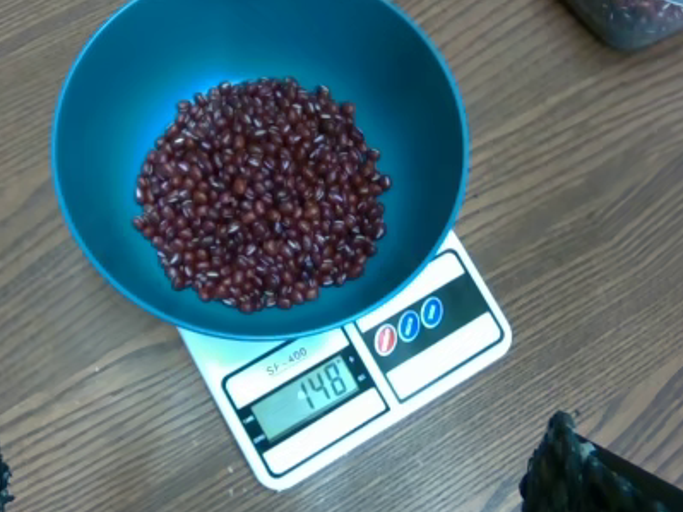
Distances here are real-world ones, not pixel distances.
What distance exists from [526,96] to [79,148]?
0.893 feet

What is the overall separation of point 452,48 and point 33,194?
275 millimetres

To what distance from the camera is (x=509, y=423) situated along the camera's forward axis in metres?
0.31

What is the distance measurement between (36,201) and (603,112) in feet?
1.15

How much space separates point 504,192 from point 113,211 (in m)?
0.22

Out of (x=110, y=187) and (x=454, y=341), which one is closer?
(x=110, y=187)

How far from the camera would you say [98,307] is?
0.29 m

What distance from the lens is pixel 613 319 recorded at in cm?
33.2

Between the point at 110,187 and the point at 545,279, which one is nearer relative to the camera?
the point at 110,187

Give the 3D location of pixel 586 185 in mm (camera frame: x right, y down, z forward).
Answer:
(146, -42, 353)

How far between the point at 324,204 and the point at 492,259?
0.12 metres

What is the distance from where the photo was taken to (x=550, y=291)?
0.33 meters

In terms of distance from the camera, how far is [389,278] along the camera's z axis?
0.24 metres

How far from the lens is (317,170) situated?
10.64 inches

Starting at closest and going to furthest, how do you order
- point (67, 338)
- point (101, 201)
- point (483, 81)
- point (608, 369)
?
point (101, 201) → point (67, 338) → point (608, 369) → point (483, 81)

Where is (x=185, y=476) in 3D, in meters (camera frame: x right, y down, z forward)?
(-0.079, 0.112, 0.274)

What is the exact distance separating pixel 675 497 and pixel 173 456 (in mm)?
250

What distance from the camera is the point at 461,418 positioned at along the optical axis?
11.95 inches

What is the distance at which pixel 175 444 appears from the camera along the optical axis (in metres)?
0.28

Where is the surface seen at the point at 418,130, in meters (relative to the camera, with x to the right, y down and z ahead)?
(0.035, -0.058, 0.265)

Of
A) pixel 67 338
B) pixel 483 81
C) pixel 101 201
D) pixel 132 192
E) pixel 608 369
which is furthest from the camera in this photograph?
pixel 483 81

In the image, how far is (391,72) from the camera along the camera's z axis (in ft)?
0.88

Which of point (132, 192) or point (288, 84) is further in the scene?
point (288, 84)
